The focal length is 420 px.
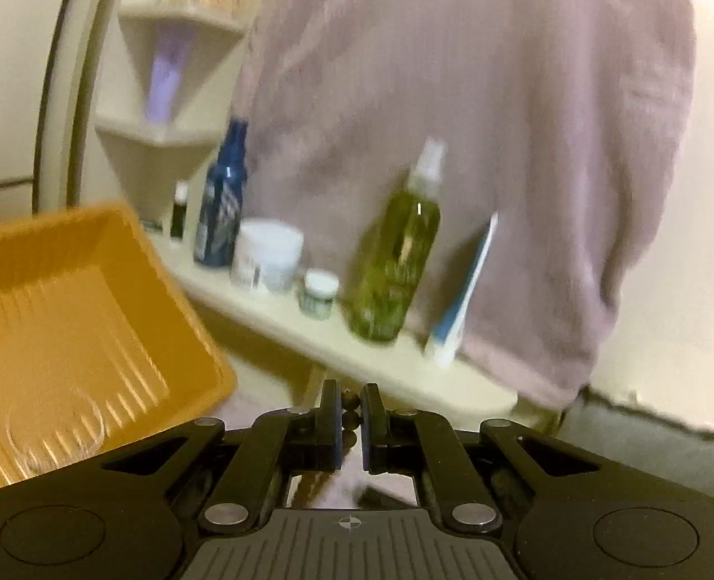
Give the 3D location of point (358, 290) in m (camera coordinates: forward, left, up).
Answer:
(0.381, -0.001, -0.001)

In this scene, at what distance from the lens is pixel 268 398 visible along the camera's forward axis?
0.42 m

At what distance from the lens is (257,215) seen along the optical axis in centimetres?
42.6

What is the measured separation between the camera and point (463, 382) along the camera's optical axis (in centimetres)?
36.1

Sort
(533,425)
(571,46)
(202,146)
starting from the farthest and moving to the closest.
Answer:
1. (202,146)
2. (533,425)
3. (571,46)

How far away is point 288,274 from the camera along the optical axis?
0.40m

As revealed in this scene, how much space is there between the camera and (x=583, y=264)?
0.33m

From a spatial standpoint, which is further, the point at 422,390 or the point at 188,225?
the point at 188,225

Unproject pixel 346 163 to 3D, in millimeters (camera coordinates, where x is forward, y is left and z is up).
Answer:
(384, 10, 119)

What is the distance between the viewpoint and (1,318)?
0.863 ft

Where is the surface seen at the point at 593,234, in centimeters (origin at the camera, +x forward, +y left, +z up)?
(32.3, -20.5, 4.8)

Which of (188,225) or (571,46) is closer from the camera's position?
(571,46)

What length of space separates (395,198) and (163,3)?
0.30 metres

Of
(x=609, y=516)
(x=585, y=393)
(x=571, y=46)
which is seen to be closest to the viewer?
(x=609, y=516)

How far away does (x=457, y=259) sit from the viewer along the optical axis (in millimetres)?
372

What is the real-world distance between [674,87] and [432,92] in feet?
0.74

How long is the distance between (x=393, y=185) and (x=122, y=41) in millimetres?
347

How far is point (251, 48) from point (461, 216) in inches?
10.86

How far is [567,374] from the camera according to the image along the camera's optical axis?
14.23 inches

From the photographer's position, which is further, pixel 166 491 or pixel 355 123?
pixel 355 123

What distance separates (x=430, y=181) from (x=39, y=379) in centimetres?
36.7

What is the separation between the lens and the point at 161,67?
0.37 metres

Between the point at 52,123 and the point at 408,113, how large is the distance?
529mm
